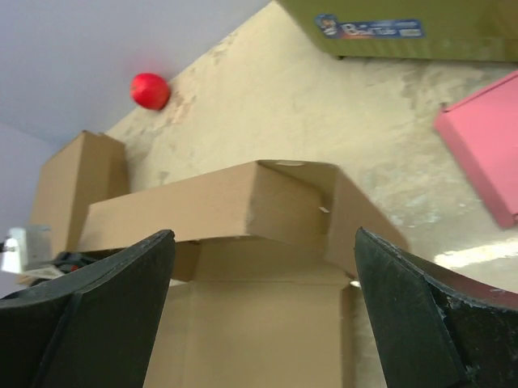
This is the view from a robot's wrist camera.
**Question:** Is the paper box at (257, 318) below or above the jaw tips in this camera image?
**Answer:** below

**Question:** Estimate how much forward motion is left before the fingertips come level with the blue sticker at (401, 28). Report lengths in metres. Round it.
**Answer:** 0.25 metres

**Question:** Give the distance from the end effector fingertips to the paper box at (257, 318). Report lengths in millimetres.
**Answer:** 289 millimetres

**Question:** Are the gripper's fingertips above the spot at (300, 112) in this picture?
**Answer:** no

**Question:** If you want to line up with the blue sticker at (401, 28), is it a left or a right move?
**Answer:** right

